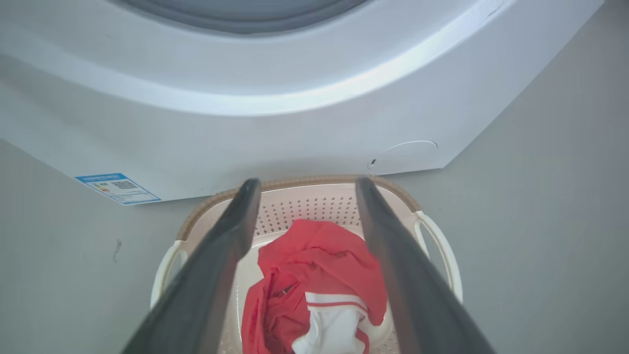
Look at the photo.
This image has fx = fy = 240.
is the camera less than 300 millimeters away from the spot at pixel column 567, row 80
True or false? False
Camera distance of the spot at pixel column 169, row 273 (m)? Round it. It's 0.26 meters away.
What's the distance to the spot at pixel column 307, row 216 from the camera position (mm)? It's about 400 millimeters away.
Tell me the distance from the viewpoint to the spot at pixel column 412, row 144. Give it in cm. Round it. Its depth is about 37 centimeters.
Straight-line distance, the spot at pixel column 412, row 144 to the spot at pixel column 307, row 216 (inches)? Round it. Straight line: 8 inches.
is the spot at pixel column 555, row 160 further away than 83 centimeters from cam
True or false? False
